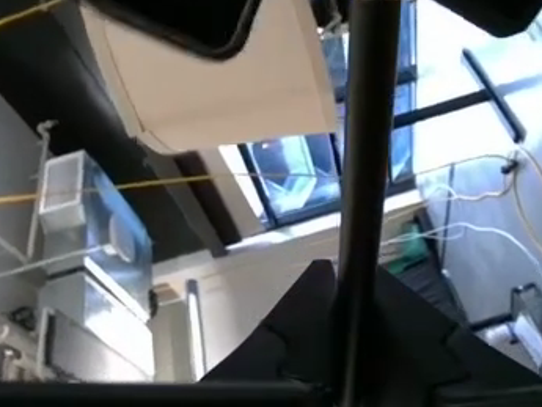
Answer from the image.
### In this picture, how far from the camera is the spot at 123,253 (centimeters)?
The spot at 123,253 sits about 380.4 cm away.

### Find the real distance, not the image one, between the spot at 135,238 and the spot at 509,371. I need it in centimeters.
Straight line: 421.6 cm.

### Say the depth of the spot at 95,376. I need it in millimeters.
3242 mm from the camera.

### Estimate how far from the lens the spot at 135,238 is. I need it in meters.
I'd say 4.121 m.

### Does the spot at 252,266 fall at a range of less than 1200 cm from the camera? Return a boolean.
true

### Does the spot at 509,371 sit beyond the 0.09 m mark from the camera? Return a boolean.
false

